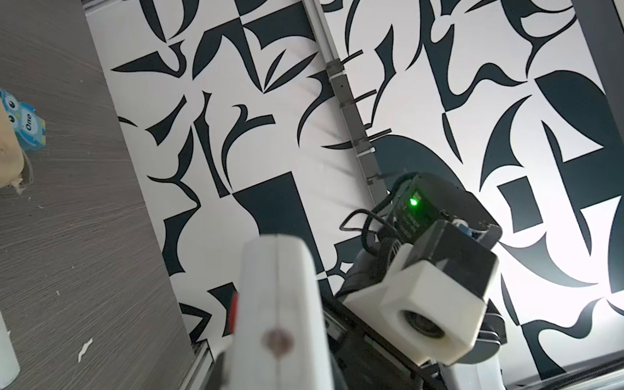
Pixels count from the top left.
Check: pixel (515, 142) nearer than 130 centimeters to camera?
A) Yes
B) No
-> A)
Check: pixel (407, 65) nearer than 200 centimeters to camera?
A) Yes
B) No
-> A)
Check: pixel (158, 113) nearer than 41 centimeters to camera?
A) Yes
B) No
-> B)
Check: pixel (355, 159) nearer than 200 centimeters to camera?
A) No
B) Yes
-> B)
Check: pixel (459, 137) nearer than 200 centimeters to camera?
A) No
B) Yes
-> B)
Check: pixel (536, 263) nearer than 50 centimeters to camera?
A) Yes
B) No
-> B)
